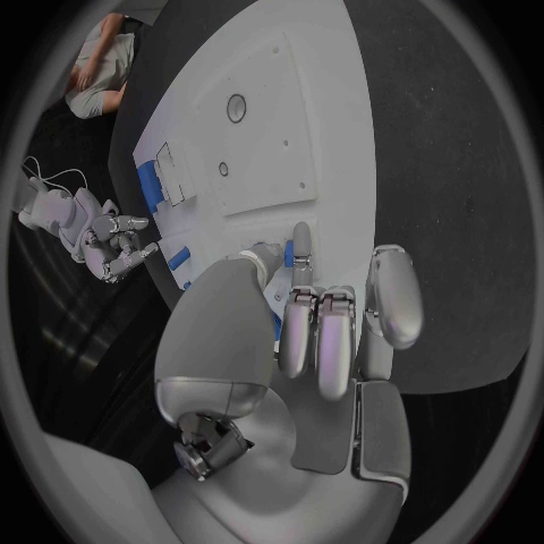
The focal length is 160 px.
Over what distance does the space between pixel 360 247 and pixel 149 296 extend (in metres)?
1.132

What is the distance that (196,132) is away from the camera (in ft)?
0.414

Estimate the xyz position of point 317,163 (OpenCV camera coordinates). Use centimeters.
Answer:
(3.4, -6.8, 10.5)

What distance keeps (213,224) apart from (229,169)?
0.246 ft

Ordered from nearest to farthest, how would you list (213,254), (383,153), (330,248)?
(383,153)
(330,248)
(213,254)

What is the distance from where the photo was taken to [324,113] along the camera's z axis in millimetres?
84

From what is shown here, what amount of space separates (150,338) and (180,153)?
3.725 feet

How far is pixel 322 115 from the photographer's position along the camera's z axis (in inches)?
3.34

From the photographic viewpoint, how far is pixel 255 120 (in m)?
0.101

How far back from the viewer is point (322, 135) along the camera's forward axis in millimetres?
93

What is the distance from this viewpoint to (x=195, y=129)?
0.428 feet

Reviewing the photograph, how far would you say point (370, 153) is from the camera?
84 millimetres

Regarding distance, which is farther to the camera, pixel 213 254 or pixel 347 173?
pixel 213 254

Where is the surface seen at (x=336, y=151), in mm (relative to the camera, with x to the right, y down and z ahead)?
(46, -72, 94)

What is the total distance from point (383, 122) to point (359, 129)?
1.9 cm

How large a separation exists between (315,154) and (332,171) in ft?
0.055

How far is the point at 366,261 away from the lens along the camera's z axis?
125mm

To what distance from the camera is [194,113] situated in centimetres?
11.6

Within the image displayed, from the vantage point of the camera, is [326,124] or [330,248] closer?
[326,124]

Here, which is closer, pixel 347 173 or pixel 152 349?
pixel 347 173

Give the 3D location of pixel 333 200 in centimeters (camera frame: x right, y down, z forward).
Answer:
(4.9, -4.7, 11.3)

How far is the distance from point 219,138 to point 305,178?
0.292 feet

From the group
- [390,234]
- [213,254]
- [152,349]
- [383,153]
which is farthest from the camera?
[152,349]
